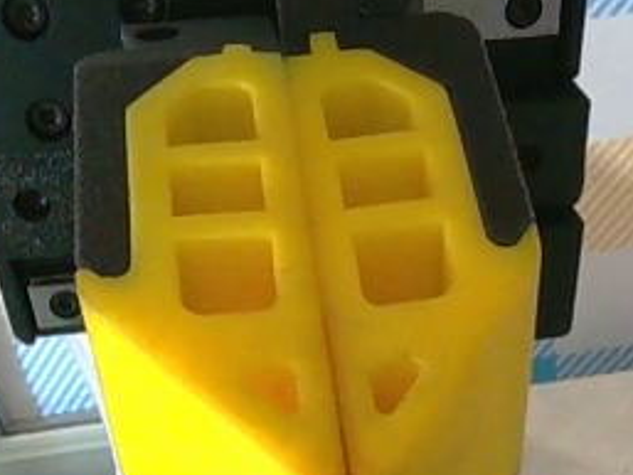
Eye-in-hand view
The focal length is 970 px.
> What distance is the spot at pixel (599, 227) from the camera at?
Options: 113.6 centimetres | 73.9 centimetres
73.9 centimetres
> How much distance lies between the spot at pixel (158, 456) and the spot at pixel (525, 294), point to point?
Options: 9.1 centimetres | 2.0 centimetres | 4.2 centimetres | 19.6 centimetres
4.2 centimetres
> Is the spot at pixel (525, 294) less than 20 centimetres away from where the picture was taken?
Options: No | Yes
Yes
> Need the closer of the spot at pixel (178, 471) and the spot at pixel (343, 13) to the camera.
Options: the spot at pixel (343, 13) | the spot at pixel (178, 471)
the spot at pixel (178, 471)
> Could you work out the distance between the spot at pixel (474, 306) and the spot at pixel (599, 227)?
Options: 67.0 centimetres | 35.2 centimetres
67.0 centimetres
